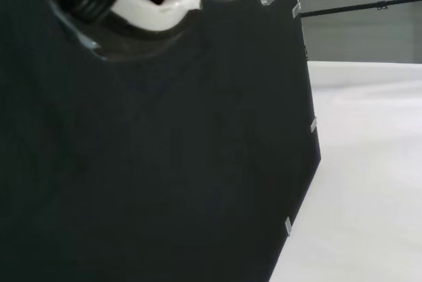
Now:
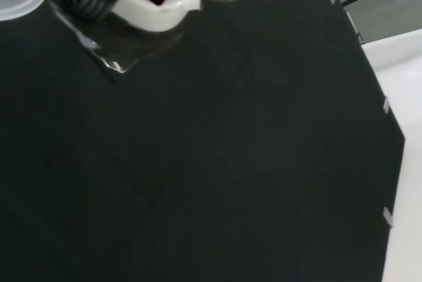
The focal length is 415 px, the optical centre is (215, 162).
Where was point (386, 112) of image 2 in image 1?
[311, 131]
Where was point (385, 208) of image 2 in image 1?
[287, 218]
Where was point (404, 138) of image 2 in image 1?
[320, 158]
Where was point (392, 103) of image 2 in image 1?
[318, 124]
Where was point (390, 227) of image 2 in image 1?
[288, 235]
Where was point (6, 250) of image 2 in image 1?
out of view
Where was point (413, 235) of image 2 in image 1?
[304, 247]
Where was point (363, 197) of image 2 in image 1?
[272, 204]
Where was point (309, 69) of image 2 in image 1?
[257, 73]
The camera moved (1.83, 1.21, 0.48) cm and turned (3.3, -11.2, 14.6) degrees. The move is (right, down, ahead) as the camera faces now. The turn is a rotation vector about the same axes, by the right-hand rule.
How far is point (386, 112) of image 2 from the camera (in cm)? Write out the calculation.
Match in image 1: (311, 131)
Lens distortion: small
Without the rotation = (311, 131) rotated by (-3.3, 11.2, -14.6) degrees = (391, 118)
Disparity in y = 118 − 112 = 6 px, too small to triangulate
Estimated depth ≈ 95.6 cm
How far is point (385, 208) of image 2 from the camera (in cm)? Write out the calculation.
Match in image 1: (287, 218)
Lens distortion: small
Without the rotation = (287, 218) rotated by (-3.3, 11.2, -14.6) degrees = (391, 214)
Disparity in x = 391 − 385 = 6 px, too small to triangulate
Estimated depth ≈ 85.5 cm
